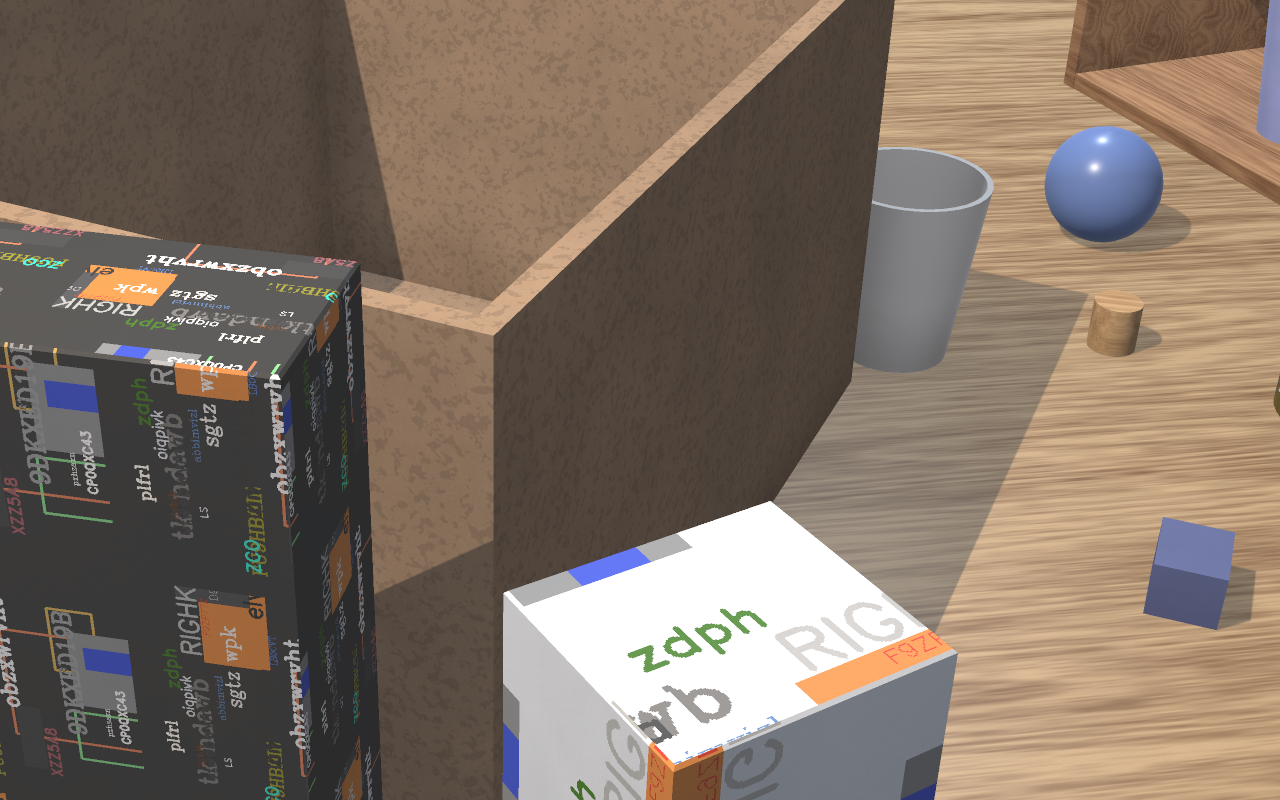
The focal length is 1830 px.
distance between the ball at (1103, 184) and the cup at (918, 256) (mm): 198
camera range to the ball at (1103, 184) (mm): 1024
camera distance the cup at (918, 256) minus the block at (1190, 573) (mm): 141
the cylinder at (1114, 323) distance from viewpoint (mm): 937
